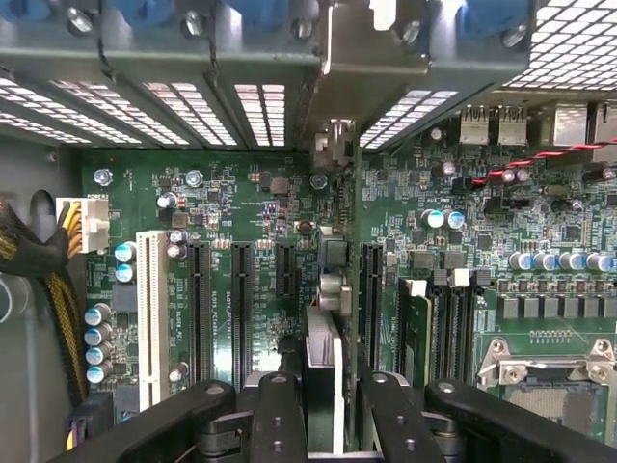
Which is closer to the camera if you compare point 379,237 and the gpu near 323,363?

Looks like the gpu near 323,363.

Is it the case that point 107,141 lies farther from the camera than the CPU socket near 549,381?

No.

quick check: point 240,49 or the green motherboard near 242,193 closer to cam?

It's point 240,49.

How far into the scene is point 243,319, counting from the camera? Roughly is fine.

Maybe 18 centimetres.

